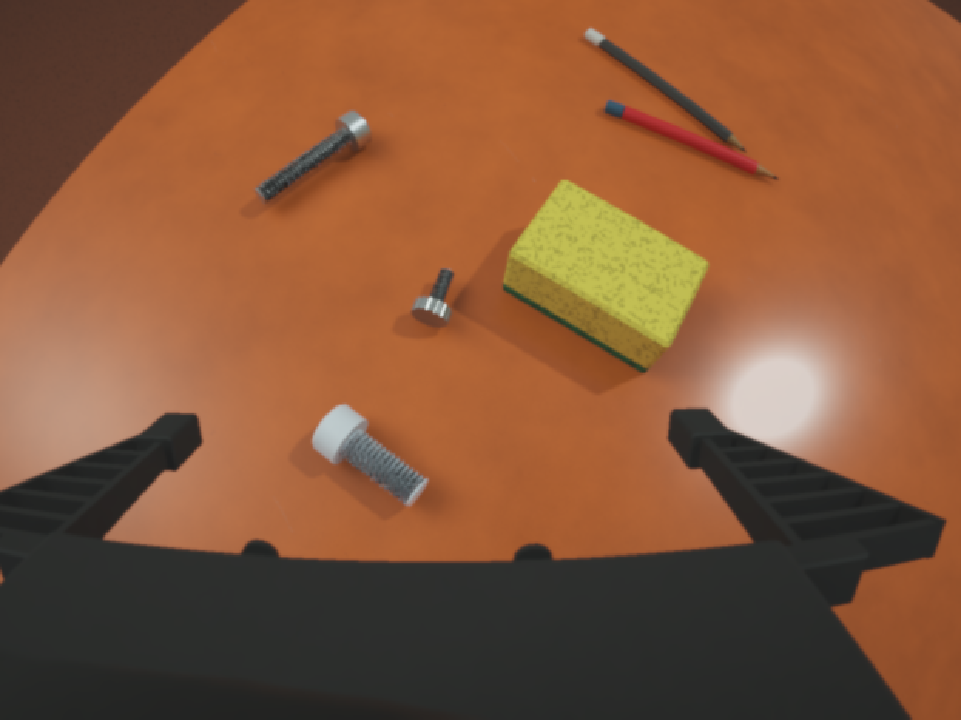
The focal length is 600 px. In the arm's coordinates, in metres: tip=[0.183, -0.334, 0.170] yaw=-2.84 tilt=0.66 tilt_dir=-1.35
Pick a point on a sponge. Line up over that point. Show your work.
Sponge: pixel (603, 276)
Where the gripper would land if it went straight down: (433, 509)
Error right in the image ≈ 0.078 m
Error up in the image ≈ 0.100 m
Image right, in the arm's axes = (cos(yaw), sin(yaw)) = (cos(-2.84), sin(-2.84)) = (-0.955, -0.297)
Image up, in the arm's axes = (-sin(yaw), cos(yaw)) = (0.297, -0.955)
Move = error right · image right + error up · image up = 0.078 · (-0.955, -0.297) + 0.100 · (0.297, -0.955) = (-0.045, -0.119) m
Target = tip + move = (0.183, -0.334) + (-0.045, -0.119) = (0.138, -0.453) m
Length of the move = √((-0.045)² + (-0.119)²) = 0.127 m
Lined up to begin with (within 0.02 m)? 0.127 ≥ 0.02, so no
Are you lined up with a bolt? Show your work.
Bolt: pixel (366, 455)
Where the gripper would land if it went straight down: (433, 509)
Error right in the image ≈ -0.029 m
Error up in the image ≈ 0.022 m
Image right, in the arm's axes = (cos(yaw), sin(yaw)) = (cos(-2.84), sin(-2.84)) = (-0.955, -0.297)
Image up, in the arm's axes = (-sin(yaw), cos(yaw)) = (0.297, -0.955)
Move = error right · image right + error up · image up = -0.029 · (-0.955, -0.297) + 0.022 · (0.297, -0.955) = (0.034, -0.012) m
Target = tip + move = (0.183, -0.334) + (0.034, -0.012) = (0.217, -0.346) m
Length of the move = √(0.034² + (-0.012)²) = 0.036 m
Lined up (within 0.02 m)? 0.036 ≥ 0.02, so no
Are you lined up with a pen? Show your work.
Pen: pixel (687, 137)
Where the gripper would land if it went straight down: (433, 509)
Error right in the image ≈ 0.159 m
Error up in the image ≈ 0.222 m
Image right, in the arm's axes = (cos(yaw), sin(yaw)) = (cos(-2.84), sin(-2.84)) = (-0.955, -0.297)
Image up, in the arm's axes = (-sin(yaw), cos(yaw)) = (0.297, -0.955)
Move = error right · image right + error up · image up = 0.159 · (-0.955, -0.297) + 0.222 · (0.297, -0.955) = (-0.086, -0.259) m
Target = tip + move = (0.183, -0.334) + (-0.086, -0.259) = (0.097, -0.593) m
Length of the move = √((-0.086)² + (-0.259)²) = 0.273 m
Lined up (within 0.02 m)? 0.273 ≥ 0.02, so no
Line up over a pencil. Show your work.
Pencil: pixel (664, 88)
Where the gripper would land if it went straight down: (433, 509)
Error right in the image ≈ 0.153 m
Error up in the image ≈ 0.270 m
Image right, in the arm's axes = (cos(yaw), sin(yaw)) = (cos(-2.84), sin(-2.84)) = (-0.955, -0.297)
Image up, in the arm's axes = (-sin(yaw), cos(yaw)) = (0.297, -0.955)
Move = error right · image right + error up · image up = 0.153 · (-0.955, -0.297) + 0.270 · (0.297, -0.955) = (-0.066, -0.303) m
Target = tip + move = (0.183, -0.334) + (-0.066, -0.303) = (0.117, -0.637) m
Length of the move = √((-0.066)² + (-0.303)²) = 0.310 m
Lined up to begin with (within 0.02 m)? 0.310 ≥ 0.02, so no
